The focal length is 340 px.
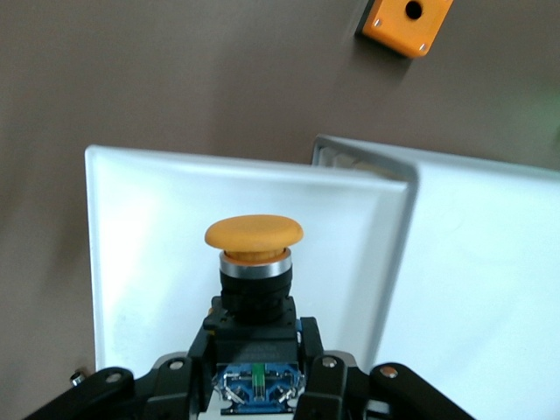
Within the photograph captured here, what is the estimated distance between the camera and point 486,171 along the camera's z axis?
0.220 m

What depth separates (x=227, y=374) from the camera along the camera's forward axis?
13.6 centimetres

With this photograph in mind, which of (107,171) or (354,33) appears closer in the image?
(107,171)

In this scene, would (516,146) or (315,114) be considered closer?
(315,114)

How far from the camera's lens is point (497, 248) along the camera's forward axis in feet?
0.773

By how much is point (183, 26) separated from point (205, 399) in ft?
1.410

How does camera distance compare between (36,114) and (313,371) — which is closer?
(313,371)

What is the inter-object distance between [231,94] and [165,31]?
0.107m

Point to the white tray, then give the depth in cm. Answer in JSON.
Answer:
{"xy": [150, 227], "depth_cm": 25.3}

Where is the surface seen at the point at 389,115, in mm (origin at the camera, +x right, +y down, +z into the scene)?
(156, -139, 488)

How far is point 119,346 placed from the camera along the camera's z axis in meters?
0.293

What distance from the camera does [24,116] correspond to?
429 mm

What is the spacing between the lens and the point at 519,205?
0.738 feet

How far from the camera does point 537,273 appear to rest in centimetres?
24.9

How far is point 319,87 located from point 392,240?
11.70 inches

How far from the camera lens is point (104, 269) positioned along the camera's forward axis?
0.877ft

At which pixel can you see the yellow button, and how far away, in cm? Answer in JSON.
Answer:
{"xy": [254, 234], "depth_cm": 13.6}

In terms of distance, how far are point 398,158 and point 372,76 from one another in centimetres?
28.4

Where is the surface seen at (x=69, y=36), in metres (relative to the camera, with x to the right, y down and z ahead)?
(-0.257, -0.212, 0.406)
